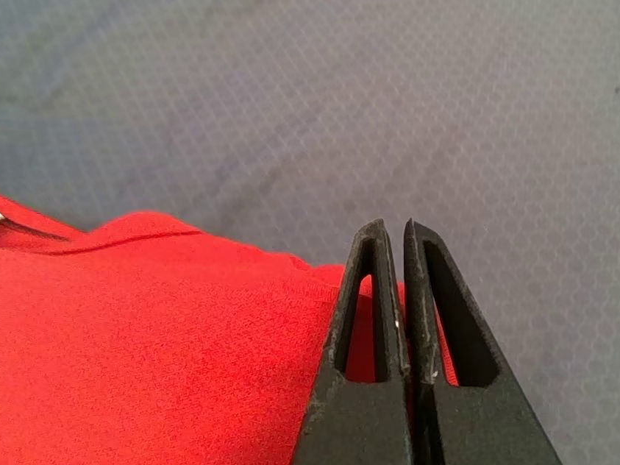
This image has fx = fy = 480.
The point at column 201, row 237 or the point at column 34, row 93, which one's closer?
point at column 201, row 237
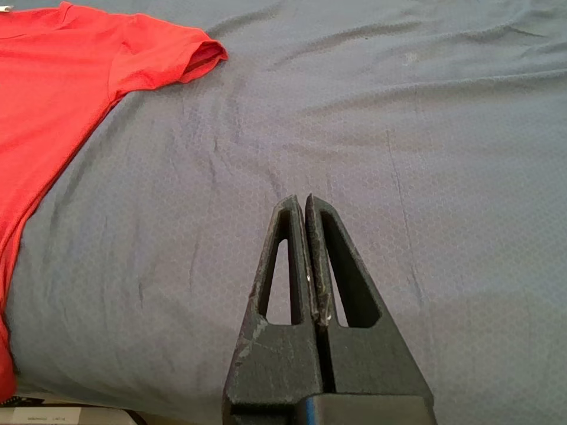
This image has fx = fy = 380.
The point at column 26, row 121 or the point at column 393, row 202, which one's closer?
point at column 393, row 202
